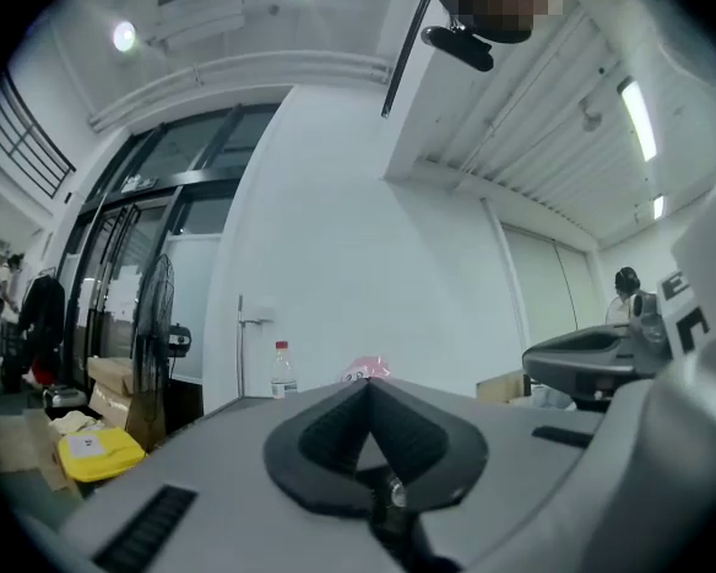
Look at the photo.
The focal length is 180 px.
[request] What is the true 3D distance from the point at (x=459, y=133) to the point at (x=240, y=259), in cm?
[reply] 194.3 cm
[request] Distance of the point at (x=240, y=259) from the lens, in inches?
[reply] 40.9 in
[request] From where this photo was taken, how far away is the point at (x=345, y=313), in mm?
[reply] 1064 mm
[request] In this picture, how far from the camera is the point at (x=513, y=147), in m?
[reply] 1.163 m
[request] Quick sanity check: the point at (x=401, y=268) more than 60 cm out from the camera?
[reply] Yes
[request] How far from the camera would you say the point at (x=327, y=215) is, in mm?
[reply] 1228 mm
